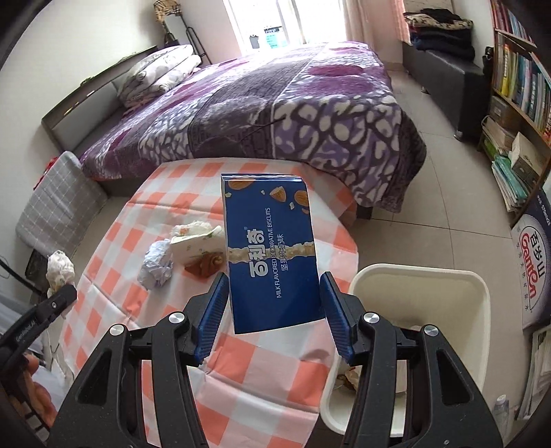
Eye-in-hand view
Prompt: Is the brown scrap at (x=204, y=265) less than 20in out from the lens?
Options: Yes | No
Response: Yes

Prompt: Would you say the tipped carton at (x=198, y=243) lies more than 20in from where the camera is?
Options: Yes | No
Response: No

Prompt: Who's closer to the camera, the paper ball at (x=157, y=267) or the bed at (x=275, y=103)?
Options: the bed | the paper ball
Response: the paper ball

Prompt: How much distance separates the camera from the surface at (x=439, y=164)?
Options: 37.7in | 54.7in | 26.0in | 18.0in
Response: 26.0in

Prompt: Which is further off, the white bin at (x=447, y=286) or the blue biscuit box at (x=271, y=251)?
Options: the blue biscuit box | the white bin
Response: the white bin

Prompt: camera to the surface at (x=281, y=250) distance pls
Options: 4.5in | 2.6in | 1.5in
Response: 4.5in

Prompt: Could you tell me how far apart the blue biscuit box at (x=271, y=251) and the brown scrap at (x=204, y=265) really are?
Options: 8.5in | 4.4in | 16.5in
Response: 8.5in

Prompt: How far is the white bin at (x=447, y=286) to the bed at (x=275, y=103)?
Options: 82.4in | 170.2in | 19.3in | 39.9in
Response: 19.3in

